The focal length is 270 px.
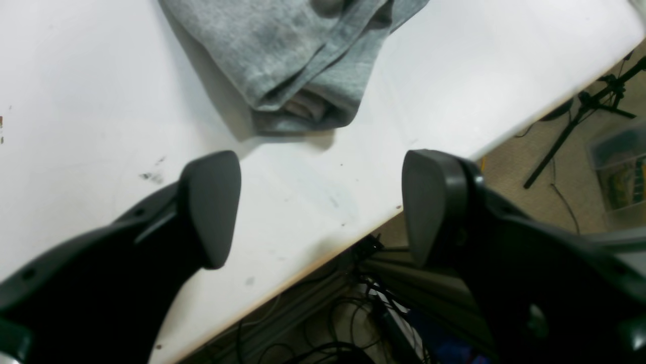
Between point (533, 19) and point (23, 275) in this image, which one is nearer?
point (23, 275)

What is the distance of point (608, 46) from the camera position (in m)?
0.203

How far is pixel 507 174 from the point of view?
1011mm

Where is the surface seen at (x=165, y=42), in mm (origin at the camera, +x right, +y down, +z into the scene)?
(-110, -96, 183)

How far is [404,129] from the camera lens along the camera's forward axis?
176mm

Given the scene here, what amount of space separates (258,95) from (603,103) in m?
1.334

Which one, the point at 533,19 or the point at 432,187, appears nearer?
the point at 432,187

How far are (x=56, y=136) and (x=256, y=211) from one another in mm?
136

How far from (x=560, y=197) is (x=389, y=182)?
1169 mm

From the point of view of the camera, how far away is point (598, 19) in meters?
0.205

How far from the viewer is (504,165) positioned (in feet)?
3.334

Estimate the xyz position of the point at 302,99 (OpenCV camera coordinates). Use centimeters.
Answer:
(-1.4, -4.7, 15.2)

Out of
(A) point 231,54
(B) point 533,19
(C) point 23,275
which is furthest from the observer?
(B) point 533,19

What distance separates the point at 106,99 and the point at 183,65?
0.053m

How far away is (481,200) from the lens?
0.072 m

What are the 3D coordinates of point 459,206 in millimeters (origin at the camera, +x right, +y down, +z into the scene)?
(34, 6, 72)

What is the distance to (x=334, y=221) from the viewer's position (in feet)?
0.523

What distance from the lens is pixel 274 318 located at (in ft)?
2.659

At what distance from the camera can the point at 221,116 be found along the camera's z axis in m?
0.172

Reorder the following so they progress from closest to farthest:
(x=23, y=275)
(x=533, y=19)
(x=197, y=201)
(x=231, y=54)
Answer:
(x=23, y=275) < (x=197, y=201) < (x=231, y=54) < (x=533, y=19)

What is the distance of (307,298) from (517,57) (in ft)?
2.562

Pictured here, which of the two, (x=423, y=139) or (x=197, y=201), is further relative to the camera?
(x=423, y=139)

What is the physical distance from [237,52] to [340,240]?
0.369ft
